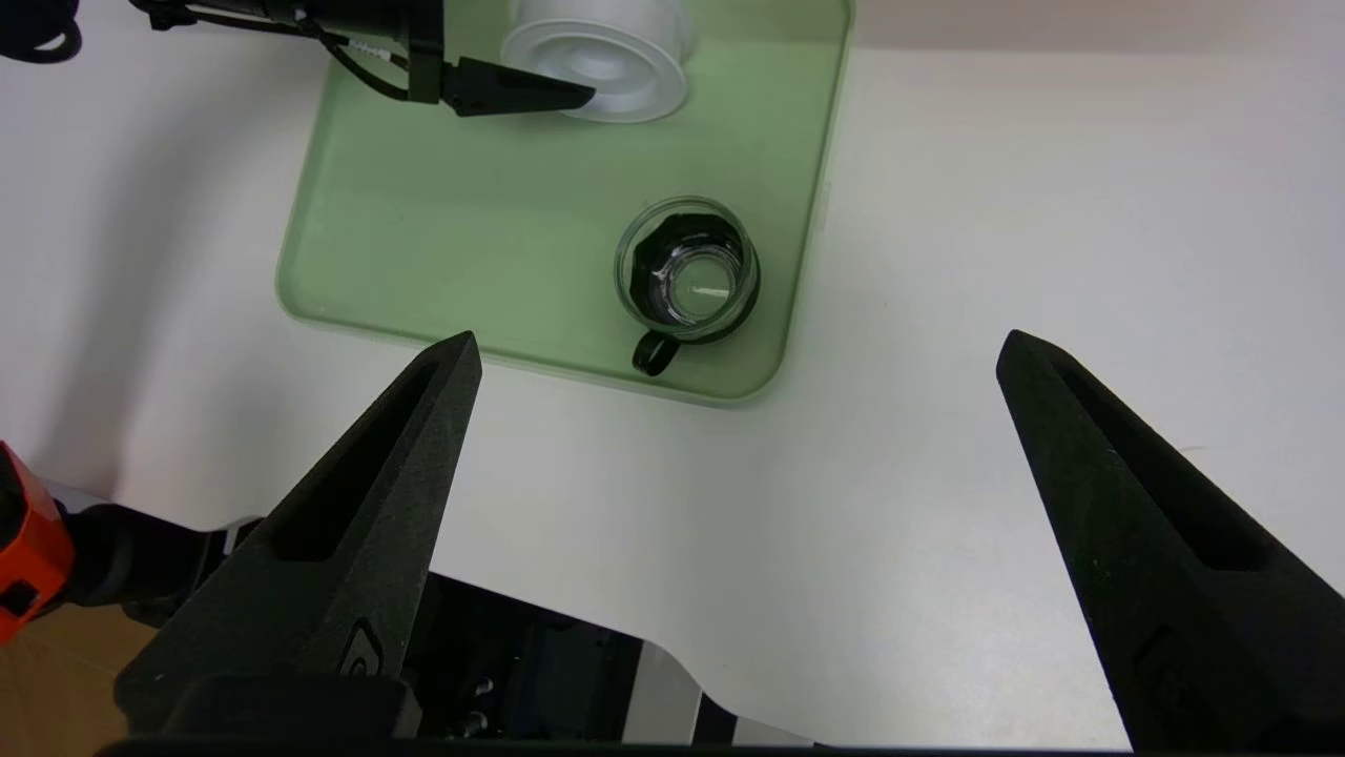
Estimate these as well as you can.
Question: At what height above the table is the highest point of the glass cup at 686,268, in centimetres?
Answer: about 5cm

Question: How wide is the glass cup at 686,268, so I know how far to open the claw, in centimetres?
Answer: about 8cm

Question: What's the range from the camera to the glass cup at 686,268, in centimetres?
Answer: about 41cm

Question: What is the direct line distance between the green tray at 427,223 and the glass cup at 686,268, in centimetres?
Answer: about 20cm

